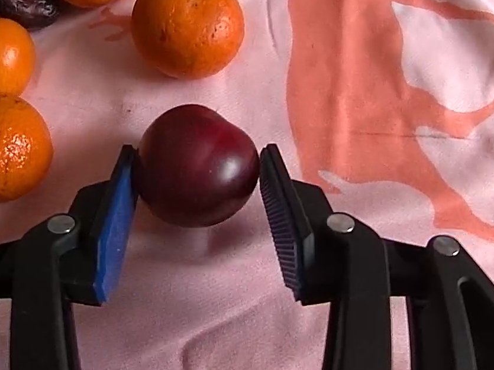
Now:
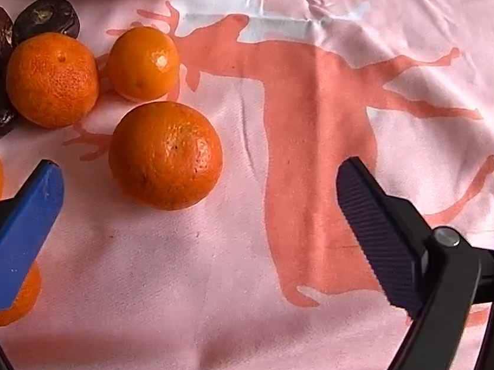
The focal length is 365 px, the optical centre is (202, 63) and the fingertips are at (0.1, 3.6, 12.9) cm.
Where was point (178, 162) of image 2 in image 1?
[198, 19]
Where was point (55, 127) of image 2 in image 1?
[86, 6]
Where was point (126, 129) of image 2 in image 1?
out of view
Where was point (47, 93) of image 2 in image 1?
out of view
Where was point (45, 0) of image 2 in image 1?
out of view
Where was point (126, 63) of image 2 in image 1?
out of view
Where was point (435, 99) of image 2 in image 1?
[460, 1]
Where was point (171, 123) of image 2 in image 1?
out of view
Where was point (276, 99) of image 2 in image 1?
out of view
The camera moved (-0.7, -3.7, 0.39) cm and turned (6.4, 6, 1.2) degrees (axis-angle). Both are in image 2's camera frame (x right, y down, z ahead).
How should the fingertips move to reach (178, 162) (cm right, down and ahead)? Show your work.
Same point in image 1: (198, 19)
Lens distortion: small
Without the rotation = (198, 19) rotated by (-6.4, -6, -1.2) degrees = (159, 60)
Shift in y = 60 - 162 = -102 px
Pixels from centre = 60 - 63 = -3 px
Depth = (focal length * move down - pixels from centre * move ahead) / shift = (365 * (-3.7) - (-3) * 0.39) / (-102) = (-1350.5 - (-1.17)) / (-102) = -1349.33 / (-102) = 13.2 cm
Right of the camera = (x - centre x) * depth / focal length = (178 - 202) * 13.2 / 365 = -0.9 cm
Down from the camera = (y - centre y) * depth / focal length = (162 - 63) * 13.2 / 365 = 3.6 cm
Offset = (right, down, depth) - fingertips = (-0.9, 3.6, 13.2) - (0.1, 3.6, 12.9) = (-1.0, 0.0, 0.3) cm
If I closed now, would that point be between the fingertips? yes
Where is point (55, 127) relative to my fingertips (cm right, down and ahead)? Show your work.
Same point in image 1: (86, 6)
Lens distortion: too large to triangulate
Depth: about 16.1 cm
Right of the camera: about -7.0 cm
Down from the camera: about 3.0 cm
Offset = (right, down, depth) - fingertips = (-7.0, 3.0, 16.1) - (0.1, 3.6, 12.9) = (-7.1, -0.6, 3.2) cm
If I closed now, would that point be between the fingertips? no
